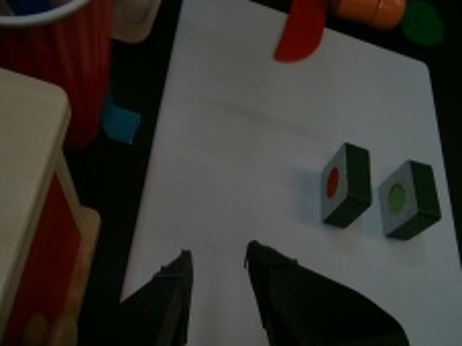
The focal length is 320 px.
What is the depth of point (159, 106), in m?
0.251
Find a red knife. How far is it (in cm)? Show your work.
Location: (304, 9)
Endpoints: (291, 2), (326, 11)
Span in the image = sqrt((326 - 291)^2 + (11 - 2)^2) = 36 px
Actual span: about 3.8 cm
Depth = focal length * actual span / span in the image = 320 * 3.8 / 36 = 33.8 cm
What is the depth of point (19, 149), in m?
0.115
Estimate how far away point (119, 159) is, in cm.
23.0
